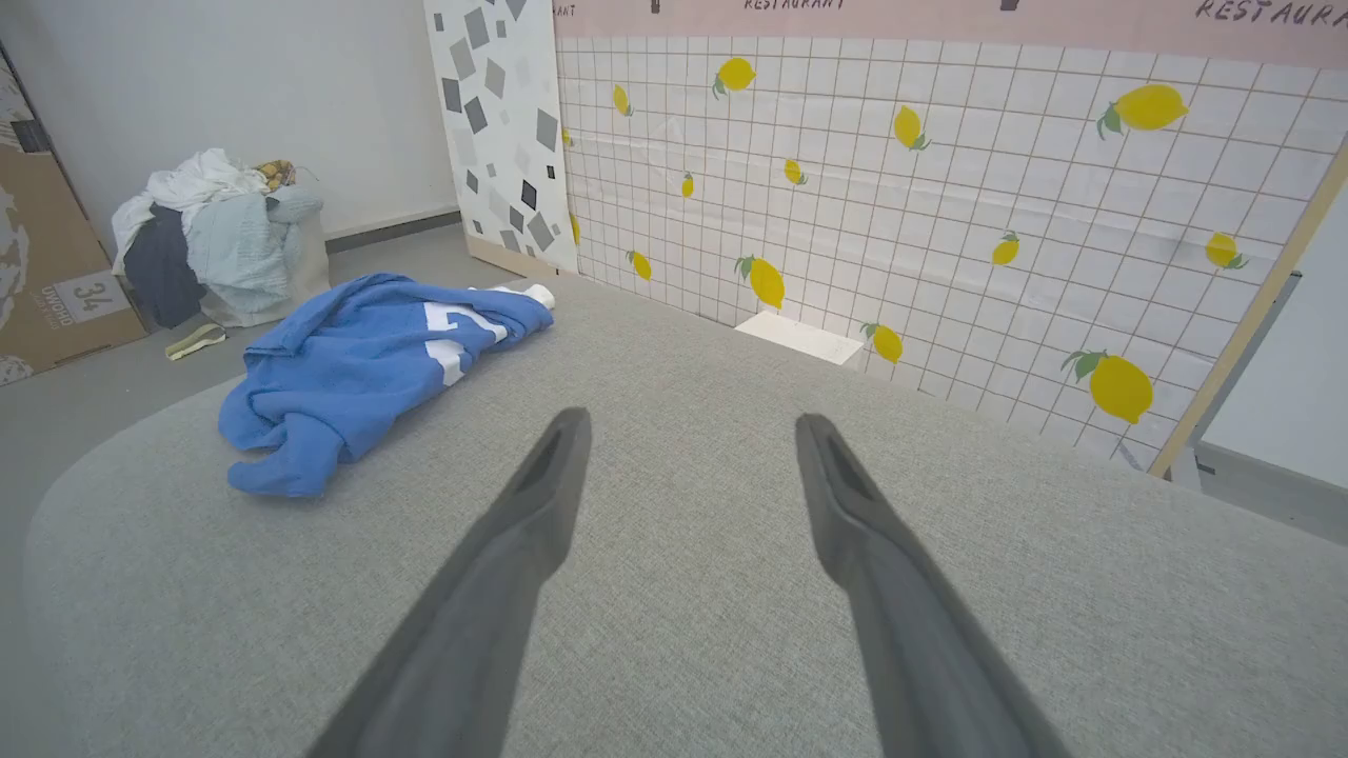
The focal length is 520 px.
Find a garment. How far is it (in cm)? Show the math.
Pixel: (171, 291)
Endpoints: (146, 224), (179, 324)
Span in the image = √((179 - 146)² + (324 - 224)²) = 105 px
Actual span ≈ 22.1 cm
Distance = focal length · actual span / span in the image = 520 · 22.1 / 105 = 109.4 cm
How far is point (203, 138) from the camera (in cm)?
130.1
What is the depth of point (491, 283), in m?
1.402
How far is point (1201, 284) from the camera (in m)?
0.556
